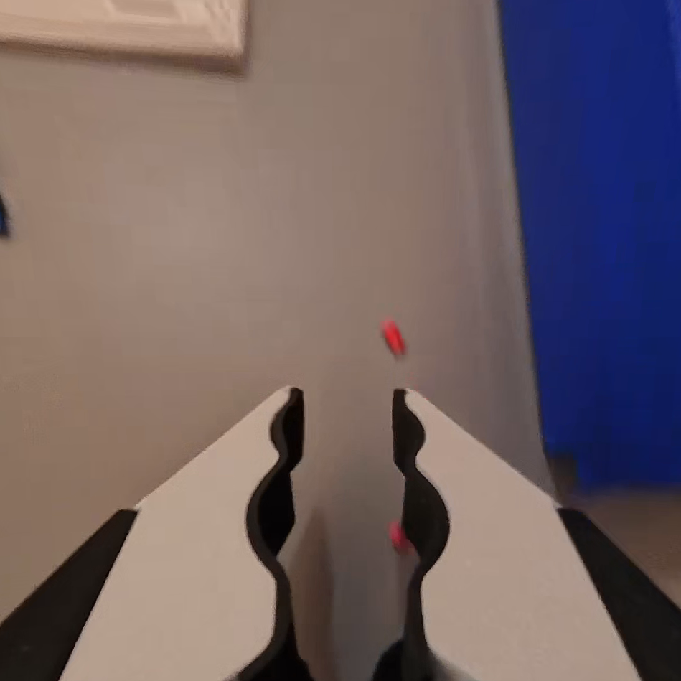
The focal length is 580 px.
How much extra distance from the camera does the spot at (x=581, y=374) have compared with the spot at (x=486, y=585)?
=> approx. 96 mm
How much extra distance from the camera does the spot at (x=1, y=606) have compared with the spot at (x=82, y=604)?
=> approx. 91 mm
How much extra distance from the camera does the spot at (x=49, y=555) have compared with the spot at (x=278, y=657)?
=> approx. 106 mm
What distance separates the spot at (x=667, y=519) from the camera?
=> approx. 196 mm
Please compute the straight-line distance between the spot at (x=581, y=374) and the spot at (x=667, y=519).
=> approx. 76 mm
